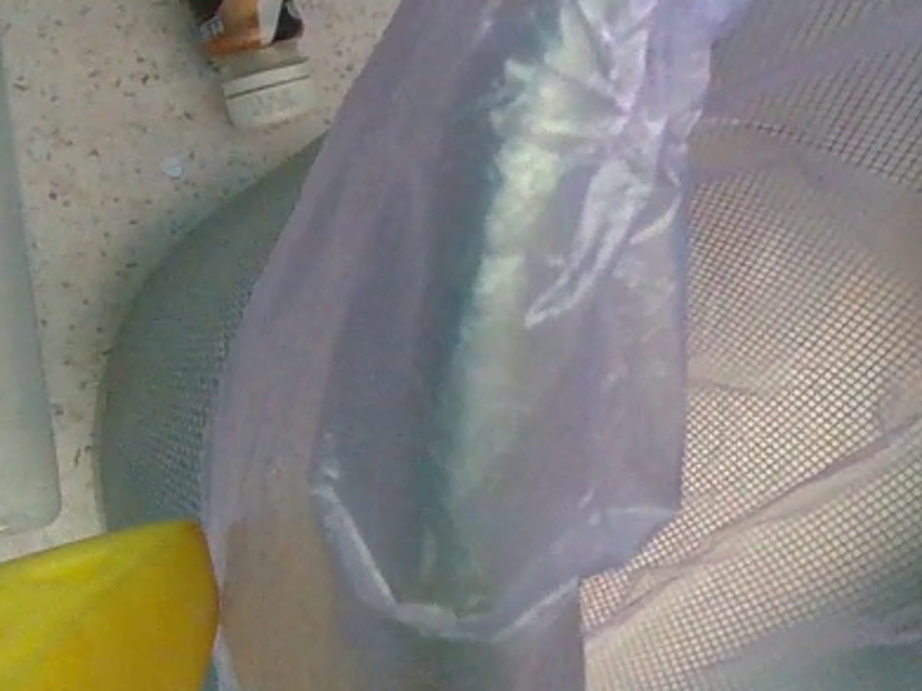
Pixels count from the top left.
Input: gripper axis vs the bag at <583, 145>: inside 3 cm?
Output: no
